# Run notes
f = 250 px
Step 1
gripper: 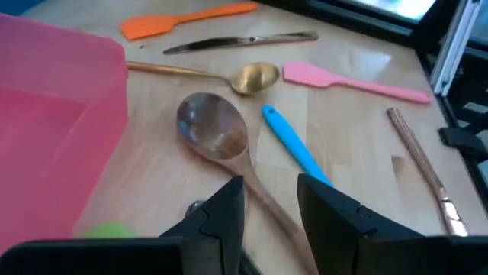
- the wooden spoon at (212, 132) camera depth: 212 millimetres
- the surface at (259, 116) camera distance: 256 millimetres
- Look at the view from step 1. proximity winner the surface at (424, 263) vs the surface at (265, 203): The surface at (424, 263)
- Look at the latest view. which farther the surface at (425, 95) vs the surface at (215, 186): The surface at (425, 95)
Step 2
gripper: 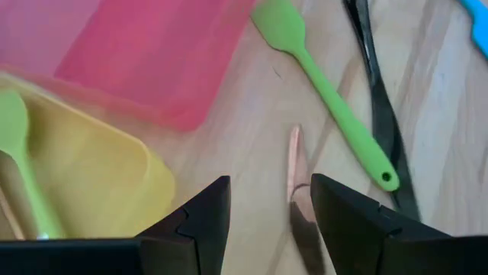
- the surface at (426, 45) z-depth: 219 millimetres
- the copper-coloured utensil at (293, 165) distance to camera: 195 millimetres
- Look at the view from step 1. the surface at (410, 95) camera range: 324 millimetres
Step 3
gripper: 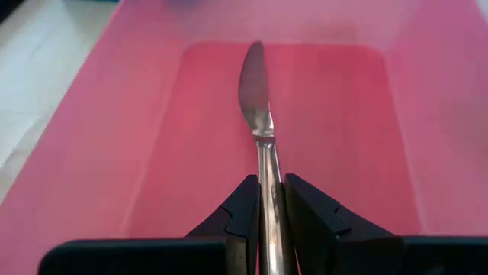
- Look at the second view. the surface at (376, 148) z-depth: 189 millimetres
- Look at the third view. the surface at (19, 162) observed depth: 171 millimetres
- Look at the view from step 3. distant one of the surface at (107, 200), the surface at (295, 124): The surface at (295, 124)
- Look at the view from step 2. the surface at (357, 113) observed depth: 205 millimetres
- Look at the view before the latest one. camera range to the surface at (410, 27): 227 millimetres
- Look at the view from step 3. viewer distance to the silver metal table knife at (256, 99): 149 millimetres
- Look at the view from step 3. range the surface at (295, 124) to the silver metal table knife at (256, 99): 38 millimetres
